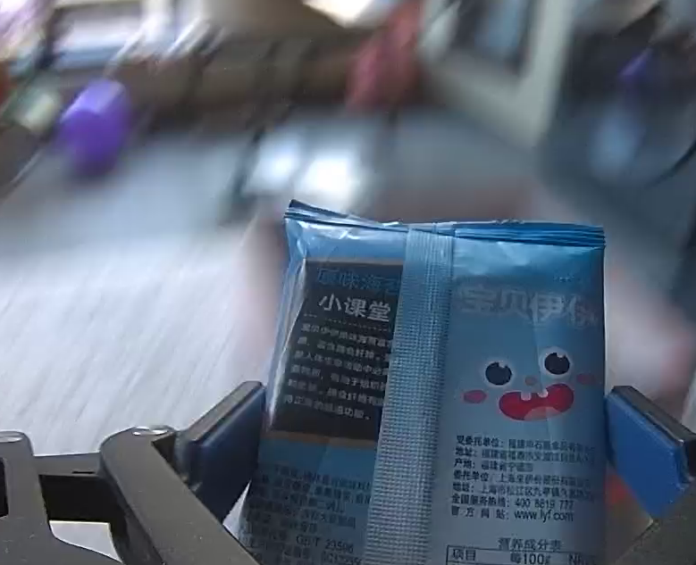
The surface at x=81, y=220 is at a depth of 1.60 m.
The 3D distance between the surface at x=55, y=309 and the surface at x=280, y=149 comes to 1.64 m.
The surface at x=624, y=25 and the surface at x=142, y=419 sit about 1.67 m from each other.
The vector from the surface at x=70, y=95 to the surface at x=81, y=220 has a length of 0.51 m.
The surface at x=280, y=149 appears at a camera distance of 2.01 m.
